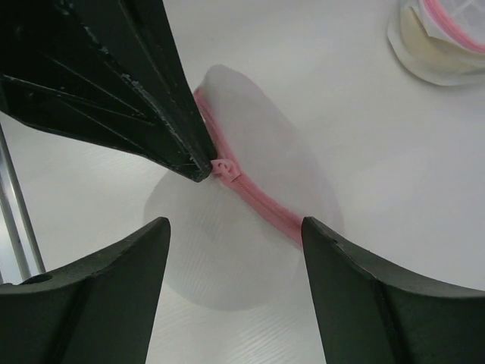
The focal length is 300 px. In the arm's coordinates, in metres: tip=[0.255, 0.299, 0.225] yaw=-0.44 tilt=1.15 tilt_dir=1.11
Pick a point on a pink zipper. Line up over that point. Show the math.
Pink zipper: at (226, 168)
Spot straight below the gripper: (227, 250)
Error right in the picture ≈ -0.005 m
Error up in the picture ≈ 0.022 m
Picture right, in the arm's axes = (cos(yaw), sin(yaw)) = (cos(-0.44), sin(-0.44)) = (0.905, -0.426)
Picture up, in the arm's axes = (-sin(yaw), cos(yaw)) = (0.426, 0.905)
Move = error right × picture right + error up × picture up = -0.005 × (0.905, -0.426) + 0.022 × (0.426, 0.905) = (0.005, 0.022) m
Target = tip + move = (0.255, 0.299) + (0.005, 0.022) = (0.260, 0.321) m
Length of the move = √(0.005² + 0.022²) = 0.023 m
Already lined up (within 0.02 m)? 0.023 ≥ 0.02, so no
